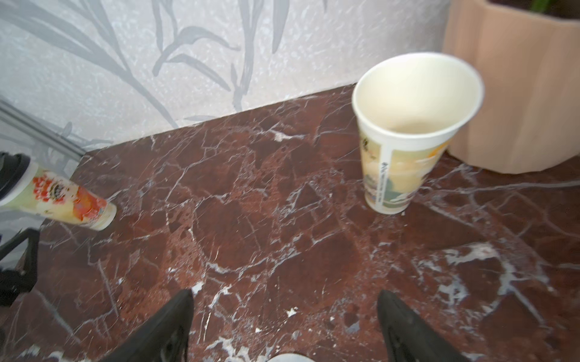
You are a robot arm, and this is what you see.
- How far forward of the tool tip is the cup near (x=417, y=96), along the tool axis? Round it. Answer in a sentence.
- The fingertips would draw level with the cup near (x=417, y=96) after a forward move of 15 centimeters.
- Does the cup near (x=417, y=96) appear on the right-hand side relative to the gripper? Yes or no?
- Yes
